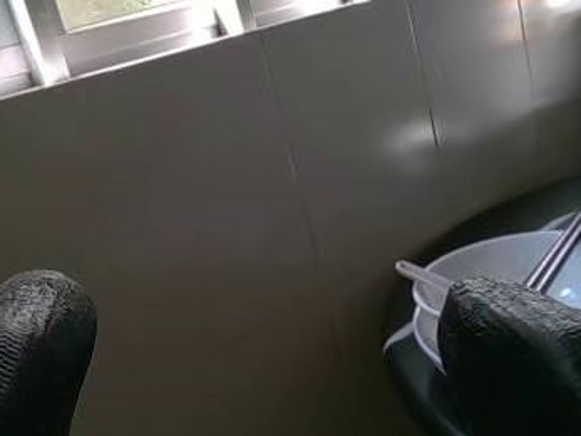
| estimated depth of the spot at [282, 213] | 57cm |
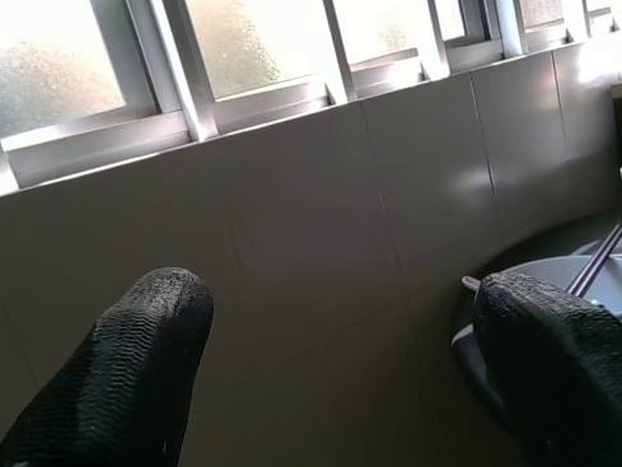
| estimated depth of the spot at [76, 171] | 47cm |
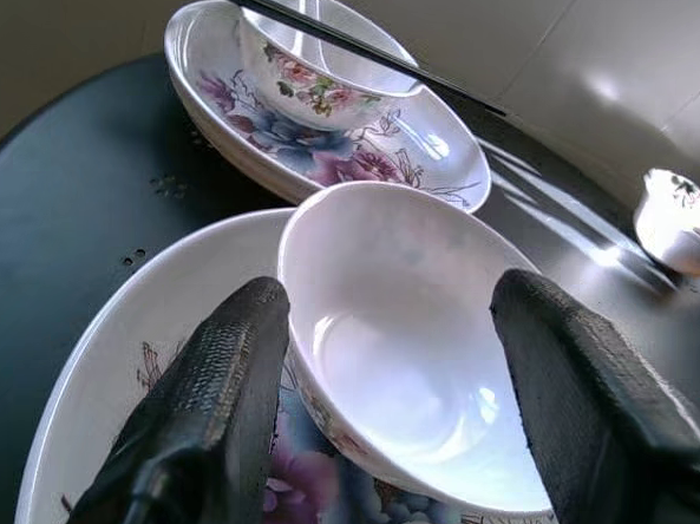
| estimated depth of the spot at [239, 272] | 18cm |
